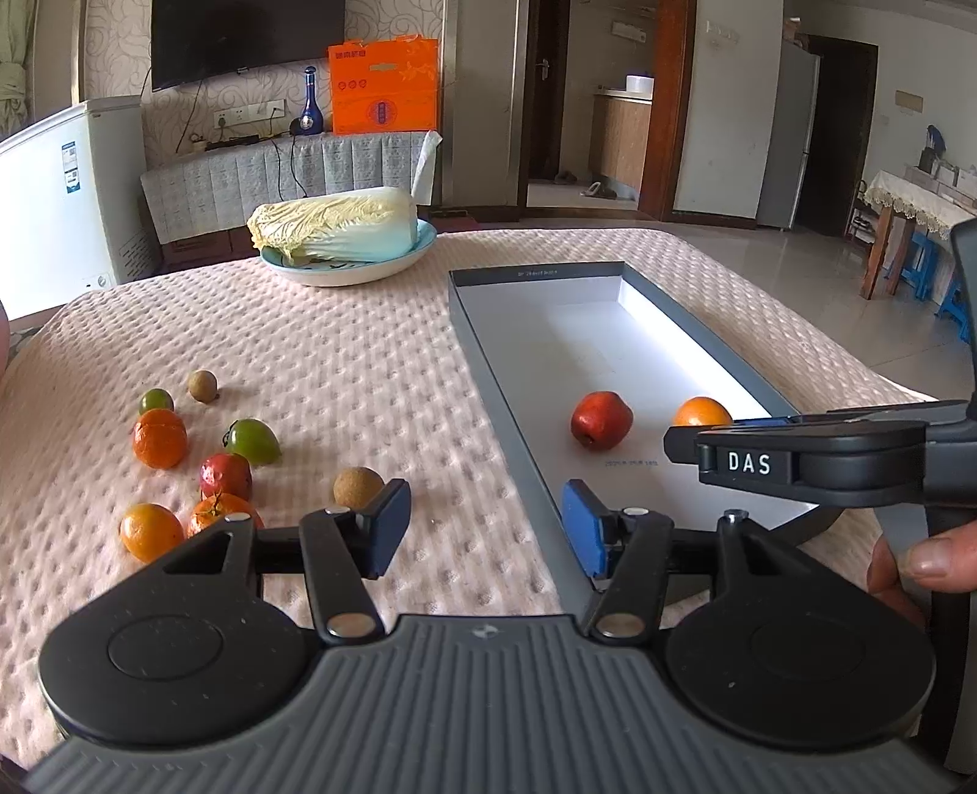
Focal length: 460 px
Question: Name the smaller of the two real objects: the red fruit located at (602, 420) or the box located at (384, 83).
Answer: The red fruit

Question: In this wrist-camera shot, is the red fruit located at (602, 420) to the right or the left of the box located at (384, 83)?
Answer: Right

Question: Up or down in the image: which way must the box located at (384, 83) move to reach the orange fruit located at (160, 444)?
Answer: Down

